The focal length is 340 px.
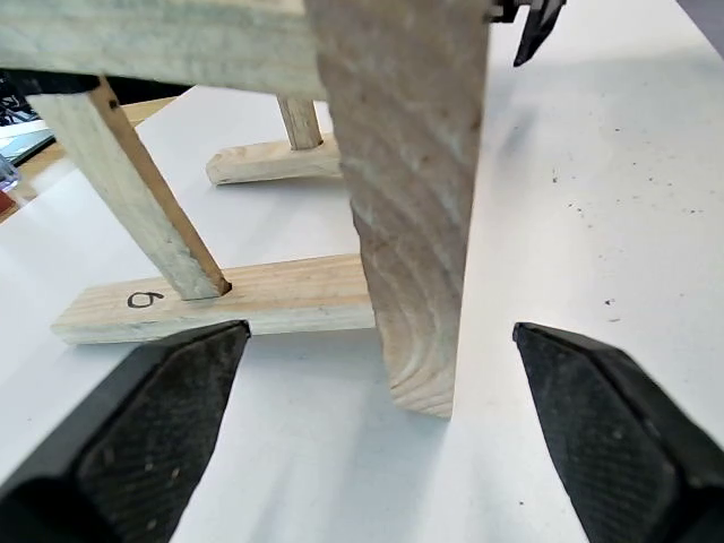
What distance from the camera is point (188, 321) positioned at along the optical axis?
6.96 inches

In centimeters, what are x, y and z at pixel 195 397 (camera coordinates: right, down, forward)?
(-3.8, 2.2, 7.3)

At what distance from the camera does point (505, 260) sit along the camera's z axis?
0.623ft

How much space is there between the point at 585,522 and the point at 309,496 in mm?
97

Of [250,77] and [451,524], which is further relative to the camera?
[451,524]

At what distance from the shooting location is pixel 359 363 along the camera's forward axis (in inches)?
6.44

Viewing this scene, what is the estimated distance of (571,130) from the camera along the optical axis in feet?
0.856

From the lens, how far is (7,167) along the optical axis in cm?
45.1

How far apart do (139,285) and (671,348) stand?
0.270 meters

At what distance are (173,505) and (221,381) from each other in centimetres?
2.7

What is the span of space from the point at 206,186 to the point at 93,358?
182mm

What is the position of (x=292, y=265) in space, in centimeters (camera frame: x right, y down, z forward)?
(-4.3, -1.7, 18.4)

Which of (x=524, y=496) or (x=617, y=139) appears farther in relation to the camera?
(x=617, y=139)

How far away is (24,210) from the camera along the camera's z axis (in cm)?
36.5

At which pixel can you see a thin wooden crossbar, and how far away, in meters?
(130, 192), 0.135 meters

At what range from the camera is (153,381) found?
6.1cm

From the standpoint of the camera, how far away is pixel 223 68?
8.4 centimetres

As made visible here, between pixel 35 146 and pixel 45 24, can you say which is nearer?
pixel 45 24
